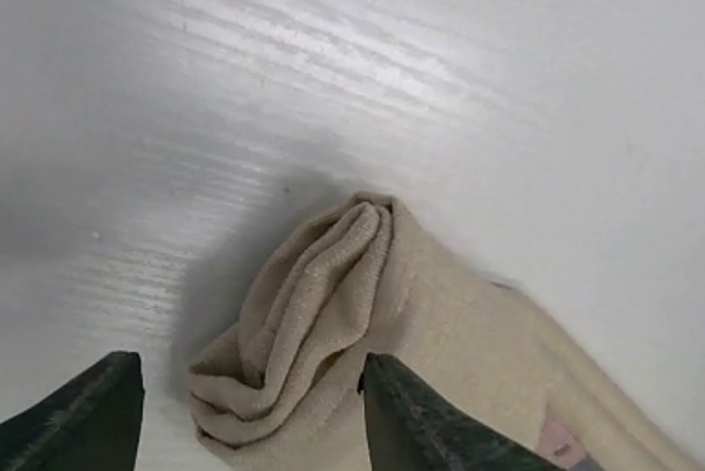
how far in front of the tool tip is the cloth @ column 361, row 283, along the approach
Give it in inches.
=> 1.3
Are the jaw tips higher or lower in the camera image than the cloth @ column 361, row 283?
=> lower
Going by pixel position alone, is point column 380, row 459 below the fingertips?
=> yes
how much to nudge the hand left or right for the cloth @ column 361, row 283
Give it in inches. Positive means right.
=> 1.0
